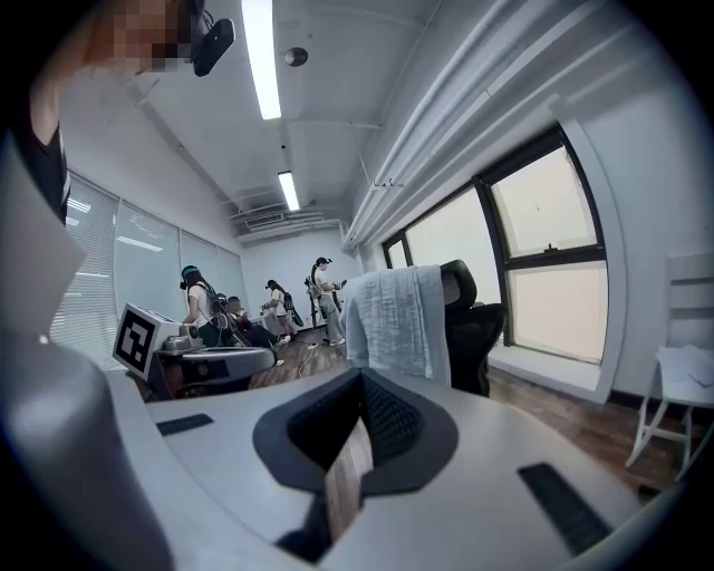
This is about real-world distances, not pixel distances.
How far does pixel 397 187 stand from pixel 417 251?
3.893 feet

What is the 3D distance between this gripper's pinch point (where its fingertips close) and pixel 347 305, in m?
0.267

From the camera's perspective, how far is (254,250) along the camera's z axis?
4.034 meters

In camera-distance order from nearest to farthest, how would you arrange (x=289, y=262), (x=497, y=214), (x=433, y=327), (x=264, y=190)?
(x=433, y=327)
(x=497, y=214)
(x=264, y=190)
(x=289, y=262)

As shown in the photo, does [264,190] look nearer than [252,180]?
No

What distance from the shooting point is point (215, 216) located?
2.677m

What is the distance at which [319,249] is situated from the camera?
4373mm

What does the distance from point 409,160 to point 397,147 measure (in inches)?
9.21

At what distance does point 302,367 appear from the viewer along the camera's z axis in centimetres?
221.9

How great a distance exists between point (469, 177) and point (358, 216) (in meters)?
1.573

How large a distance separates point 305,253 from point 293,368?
2.968 m

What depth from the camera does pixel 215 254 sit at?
2664mm

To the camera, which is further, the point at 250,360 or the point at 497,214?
the point at 497,214

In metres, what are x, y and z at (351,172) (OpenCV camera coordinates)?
(-0.170, -2.348, 3.104)

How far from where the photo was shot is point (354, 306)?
357 millimetres

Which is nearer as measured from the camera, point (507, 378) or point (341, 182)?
point (507, 378)

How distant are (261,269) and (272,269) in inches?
12.04

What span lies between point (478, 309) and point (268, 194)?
4.238 m

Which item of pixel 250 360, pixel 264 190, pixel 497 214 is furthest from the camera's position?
pixel 264 190

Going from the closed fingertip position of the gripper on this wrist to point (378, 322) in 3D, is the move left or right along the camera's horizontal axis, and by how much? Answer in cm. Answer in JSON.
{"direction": "right", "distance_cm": 4.4}

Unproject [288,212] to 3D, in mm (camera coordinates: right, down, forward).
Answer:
(-1744, -1776, 3722)

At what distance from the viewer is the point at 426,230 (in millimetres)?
2315

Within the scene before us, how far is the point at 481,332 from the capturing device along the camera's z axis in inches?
15.61

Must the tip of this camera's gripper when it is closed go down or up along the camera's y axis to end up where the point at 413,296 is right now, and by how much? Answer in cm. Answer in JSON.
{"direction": "up", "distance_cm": 3.3}

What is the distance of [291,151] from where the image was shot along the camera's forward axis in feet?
6.977

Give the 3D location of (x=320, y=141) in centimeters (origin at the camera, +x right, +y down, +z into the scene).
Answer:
(-61.9, -226.8, 212.8)

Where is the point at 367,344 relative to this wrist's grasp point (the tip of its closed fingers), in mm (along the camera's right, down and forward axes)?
(23, 70, 235)
